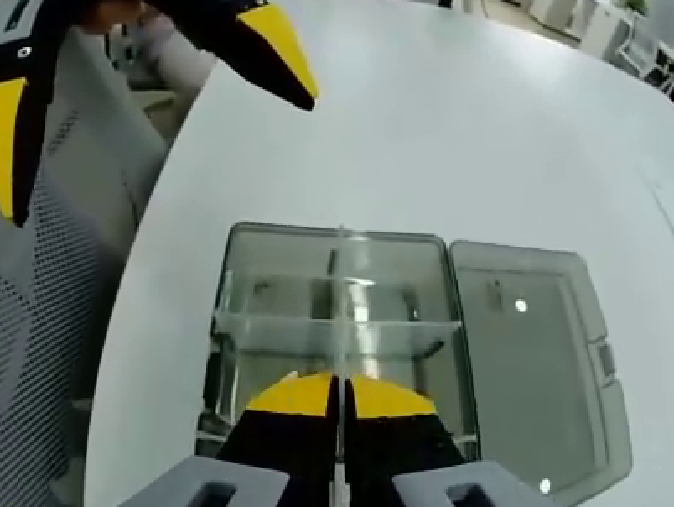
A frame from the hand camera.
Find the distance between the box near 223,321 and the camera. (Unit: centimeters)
approx. 14.6 centimeters
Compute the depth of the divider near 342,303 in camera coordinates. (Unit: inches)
approx. 8.4 inches
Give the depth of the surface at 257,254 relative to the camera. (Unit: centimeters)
approx. 19.1 centimeters
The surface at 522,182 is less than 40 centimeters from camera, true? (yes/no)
yes
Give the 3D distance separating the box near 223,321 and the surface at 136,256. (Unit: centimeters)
approx. 11.2 centimeters
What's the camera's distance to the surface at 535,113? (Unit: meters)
approx. 0.378 meters
